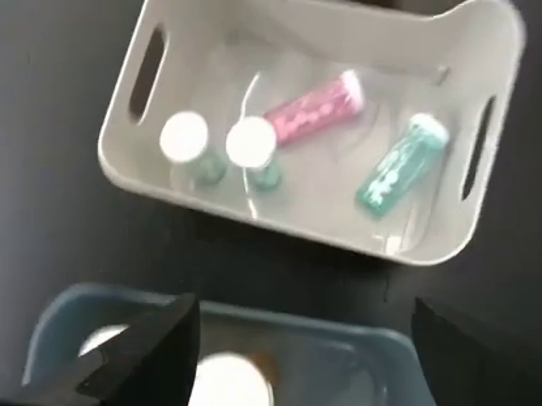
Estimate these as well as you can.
Give the pixel coordinates of the pink bottle. 315,107
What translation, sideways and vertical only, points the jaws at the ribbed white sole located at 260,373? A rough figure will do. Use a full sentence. I'd need a view that shows the ribbed white sole, and this one doesn't.
Find a white bin. Give the pixel, then the depth in centimeters. 462,52, 24 centimetres
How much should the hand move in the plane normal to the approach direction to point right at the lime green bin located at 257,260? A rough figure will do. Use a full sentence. No lime green bin in view, so I can't say.
